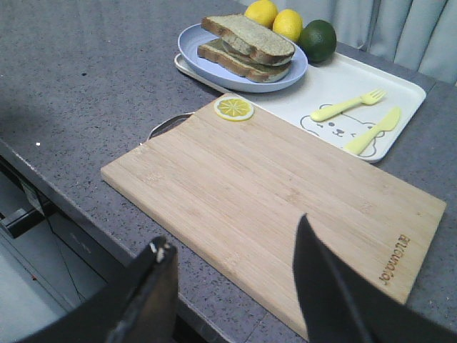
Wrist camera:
the yellow lemon slice at (233, 108) distance from fingertips:
401 millimetres
TCP approach distance the light wooden cutting board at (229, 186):
267 millimetres
